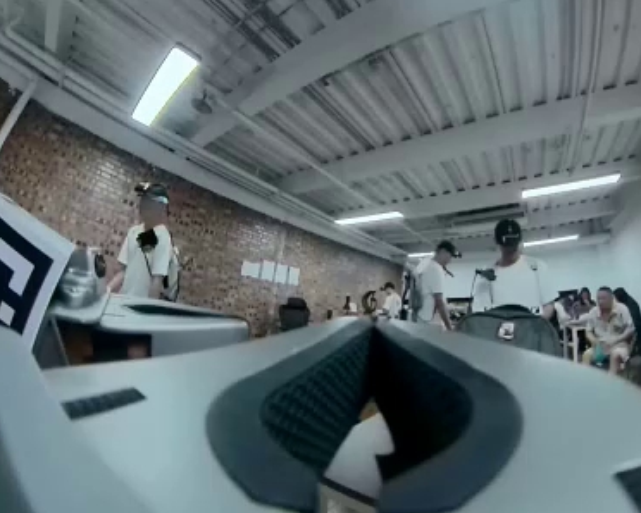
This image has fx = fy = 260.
Find the depth of the bag at (509,331). In meters, please.
0.57
Is it the surface at (233,64) or the surface at (428,24) that's farther from the camera?
surface at (233,64)
What is the depth value of the surface at (521,76) (meters)?
1.37
What's the depth of the surface at (262,219) in this frame (meters)?
4.05
